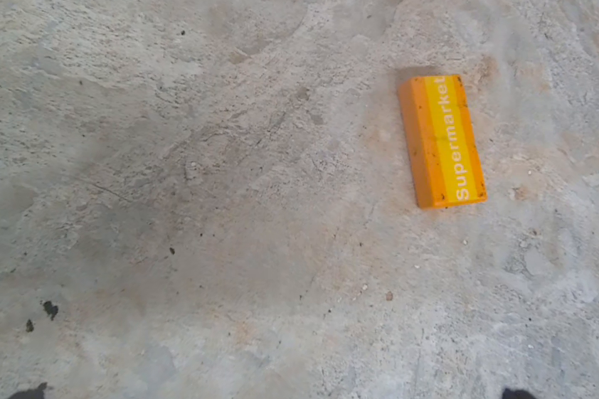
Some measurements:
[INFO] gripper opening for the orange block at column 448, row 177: 3 centimeters.
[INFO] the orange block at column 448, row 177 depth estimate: 22 centimeters.
